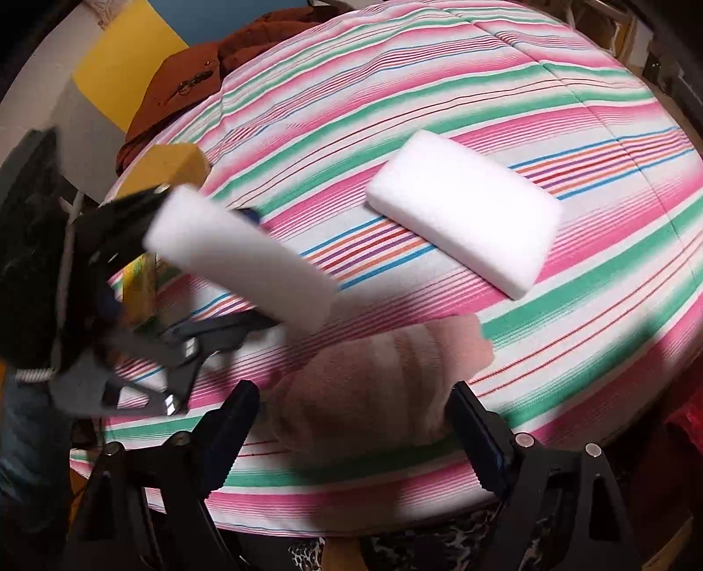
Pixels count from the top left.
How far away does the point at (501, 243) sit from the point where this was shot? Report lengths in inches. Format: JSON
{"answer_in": 4.2}
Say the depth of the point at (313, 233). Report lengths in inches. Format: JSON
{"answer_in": 6.5}
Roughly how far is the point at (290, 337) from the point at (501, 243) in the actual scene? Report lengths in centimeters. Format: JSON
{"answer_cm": 12.5}
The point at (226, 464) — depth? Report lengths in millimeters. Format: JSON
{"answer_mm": 82}
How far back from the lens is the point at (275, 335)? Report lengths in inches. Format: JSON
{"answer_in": 6.3}
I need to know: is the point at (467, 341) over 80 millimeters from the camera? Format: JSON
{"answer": true}
